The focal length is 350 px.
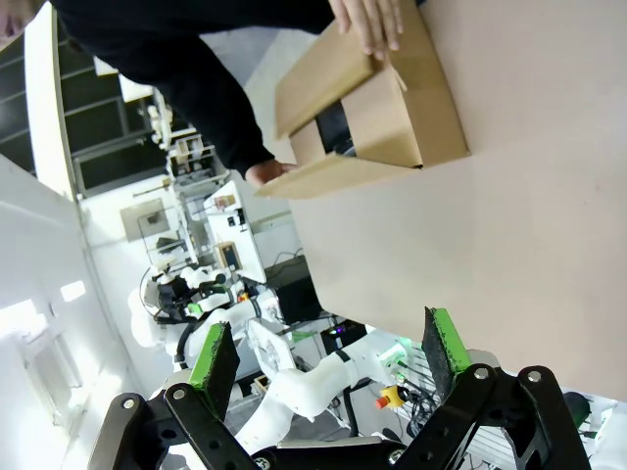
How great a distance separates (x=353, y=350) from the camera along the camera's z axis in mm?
1009

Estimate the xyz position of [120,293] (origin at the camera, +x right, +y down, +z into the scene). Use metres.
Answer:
(-2.949, 0.764, 4.863)

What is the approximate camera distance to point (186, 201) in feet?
15.252

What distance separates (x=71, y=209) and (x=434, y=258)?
208.54 inches

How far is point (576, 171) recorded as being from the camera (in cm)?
32.9

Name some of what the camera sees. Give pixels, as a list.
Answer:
- box (391, 108)

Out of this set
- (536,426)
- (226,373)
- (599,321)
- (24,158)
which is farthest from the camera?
(24,158)

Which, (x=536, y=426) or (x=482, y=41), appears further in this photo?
(x=482, y=41)

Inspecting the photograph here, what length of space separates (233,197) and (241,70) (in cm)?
203.6

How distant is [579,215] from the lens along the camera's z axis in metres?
0.341

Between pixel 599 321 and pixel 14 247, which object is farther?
pixel 14 247

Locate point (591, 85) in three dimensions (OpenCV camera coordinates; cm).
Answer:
(29.9, -17.0, 27.3)

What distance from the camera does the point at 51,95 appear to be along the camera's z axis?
4.229 meters

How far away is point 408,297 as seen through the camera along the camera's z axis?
715mm

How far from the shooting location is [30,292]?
7.784 feet

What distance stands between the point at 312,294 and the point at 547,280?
69.07 inches

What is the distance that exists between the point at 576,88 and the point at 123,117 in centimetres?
601.8

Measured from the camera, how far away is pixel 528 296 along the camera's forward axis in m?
0.445
